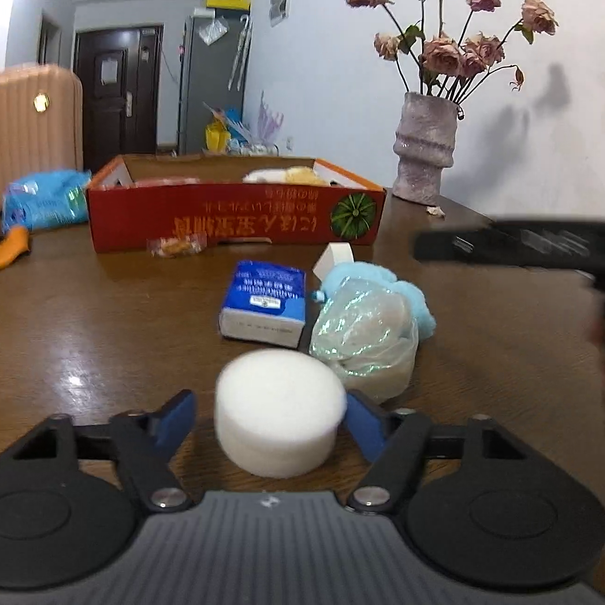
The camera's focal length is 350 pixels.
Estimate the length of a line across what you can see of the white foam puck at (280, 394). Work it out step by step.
Actual span: about 5.7 cm
Opposite edges: (277, 479), (283, 349)
Span in pixels = sqrt((283 - 277)^2 + (479 - 349)^2) = 130 px
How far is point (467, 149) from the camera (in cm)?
73.1
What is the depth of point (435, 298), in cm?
30.9
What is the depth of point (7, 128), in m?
0.36
